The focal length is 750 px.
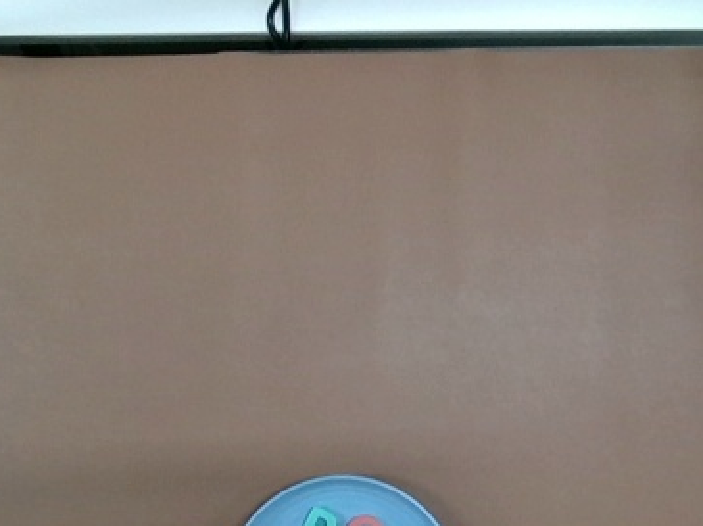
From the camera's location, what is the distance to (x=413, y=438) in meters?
0.630

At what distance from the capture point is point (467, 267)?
25.74 inches

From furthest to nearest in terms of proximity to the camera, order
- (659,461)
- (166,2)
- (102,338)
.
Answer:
1. (166,2)
2. (102,338)
3. (659,461)

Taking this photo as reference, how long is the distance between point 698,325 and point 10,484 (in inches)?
24.23

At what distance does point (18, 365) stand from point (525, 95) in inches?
20.08

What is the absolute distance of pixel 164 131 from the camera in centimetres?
69.3

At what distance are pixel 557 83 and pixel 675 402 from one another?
0.999 ft

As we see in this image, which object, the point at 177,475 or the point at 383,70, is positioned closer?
the point at 177,475

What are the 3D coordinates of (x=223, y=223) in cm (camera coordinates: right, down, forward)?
(-11.2, -3.3, 67.5)

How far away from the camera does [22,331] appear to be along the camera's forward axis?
2.196 feet

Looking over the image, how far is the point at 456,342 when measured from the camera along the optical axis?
642 mm

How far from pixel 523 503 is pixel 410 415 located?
124mm

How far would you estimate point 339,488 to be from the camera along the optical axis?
614 millimetres

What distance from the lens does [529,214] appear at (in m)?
0.659

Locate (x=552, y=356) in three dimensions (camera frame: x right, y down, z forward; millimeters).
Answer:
(176, 81, 635)

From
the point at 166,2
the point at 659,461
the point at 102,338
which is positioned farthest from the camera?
the point at 166,2

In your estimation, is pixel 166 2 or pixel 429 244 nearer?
pixel 429 244

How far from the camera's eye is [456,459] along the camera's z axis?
2.049ft

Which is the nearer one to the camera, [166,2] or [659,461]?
[659,461]

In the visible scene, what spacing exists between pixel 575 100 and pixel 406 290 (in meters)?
0.232

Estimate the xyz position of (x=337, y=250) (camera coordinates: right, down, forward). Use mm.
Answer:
(-12, -10, 664)

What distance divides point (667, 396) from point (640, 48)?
317 millimetres

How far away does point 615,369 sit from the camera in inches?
24.77
